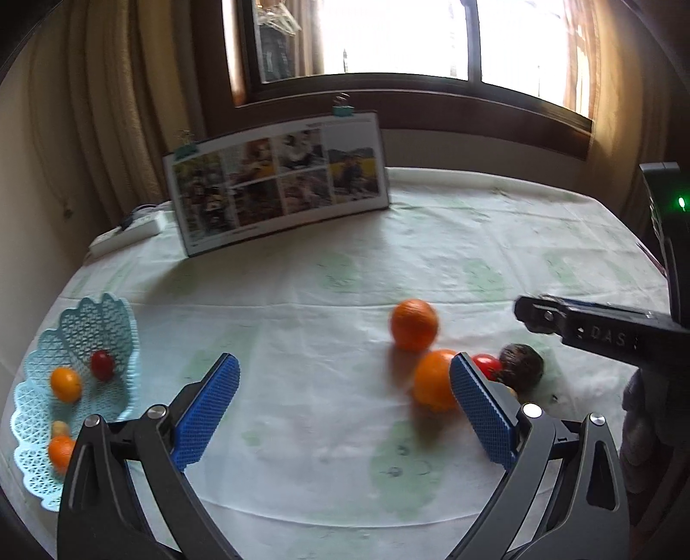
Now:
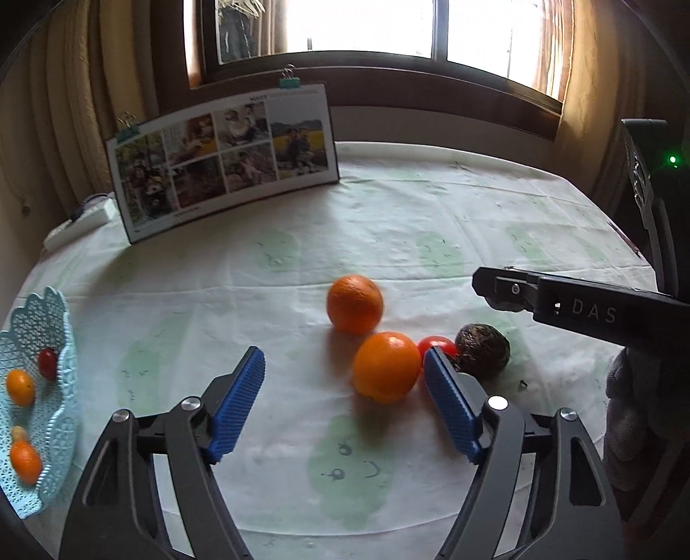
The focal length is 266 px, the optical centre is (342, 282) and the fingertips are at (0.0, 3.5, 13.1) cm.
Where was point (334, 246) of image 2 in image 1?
[391, 270]
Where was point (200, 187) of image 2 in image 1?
[259, 208]
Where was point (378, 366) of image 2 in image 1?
[435, 378]
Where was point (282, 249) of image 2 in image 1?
[343, 272]
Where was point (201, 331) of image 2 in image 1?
[269, 344]
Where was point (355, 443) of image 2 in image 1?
[413, 445]
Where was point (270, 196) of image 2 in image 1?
[325, 219]
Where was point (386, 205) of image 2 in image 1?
[435, 232]
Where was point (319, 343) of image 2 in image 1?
[381, 358]
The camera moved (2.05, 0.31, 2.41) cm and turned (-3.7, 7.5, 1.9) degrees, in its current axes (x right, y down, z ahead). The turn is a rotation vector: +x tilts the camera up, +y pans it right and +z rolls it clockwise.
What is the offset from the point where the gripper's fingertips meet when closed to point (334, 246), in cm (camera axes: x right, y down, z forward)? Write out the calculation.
Same point in image 1: (391, 270)
Lens distortion: small
Without the rotation = (391, 270) rotated by (3.7, -7.5, -1.9) degrees = (355, 252)
Disparity in x = 355 - 334 = 21 px
Pixels from centre = 355 - 342 = 13 px
Depth = (focal length * move right - pixels from centre * move ahead) / disparity = (266 * 2.05 - 13 * 2.41) / 21 = (545.3 - 31.33) / 21 = 513.97 / 21 = 24.5 cm
Right of the camera = (x - centre x) * depth / focal length = (334 - 342) * 24.5 / 266 = -0.7 cm
Down from the camera = (y - centre y) * depth / focal length = (246 - 282) * 24.5 / 266 = -3.3 cm
From the fingertips = (right, down, depth) - fingertips = (-0.7, -3.3, 24.5) - (0.0, 3.5, 13.1) = (-0.7, -6.8, 11.4) cm
If I closed now, would that point be between the fingertips? no
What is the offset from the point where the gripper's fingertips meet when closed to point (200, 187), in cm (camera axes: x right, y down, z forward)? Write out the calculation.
Same point in image 1: (259, 208)
Lens distortion: too large to triangulate
Estimated depth ≈ 27.2 cm
Right of the camera ≈ -17.0 cm
Down from the camera ≈ -11.4 cm
From the fingertips = (right, down, depth) - fingertips = (-17.0, -11.4, 27.2) - (0.0, 3.5, 13.1) = (-17.0, -14.9, 14.1) cm
If I closed now, would that point be between the fingertips? no
